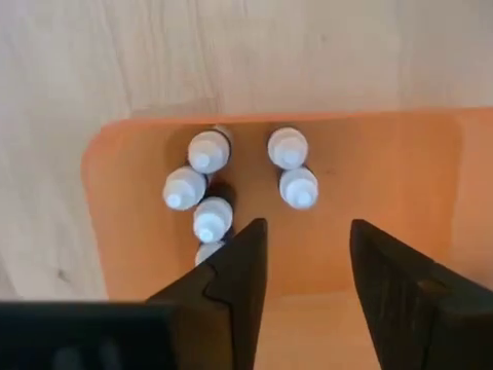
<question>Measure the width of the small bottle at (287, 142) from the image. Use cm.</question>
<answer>Around 1.7 cm across.</answer>
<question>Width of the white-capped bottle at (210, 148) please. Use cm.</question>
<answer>1.8 cm, roughly.</answer>
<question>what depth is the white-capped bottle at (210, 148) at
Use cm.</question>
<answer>Approximately 13.8 cm.</answer>
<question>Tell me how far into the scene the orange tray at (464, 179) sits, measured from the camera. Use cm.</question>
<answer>Looks like 19.2 cm.</answer>
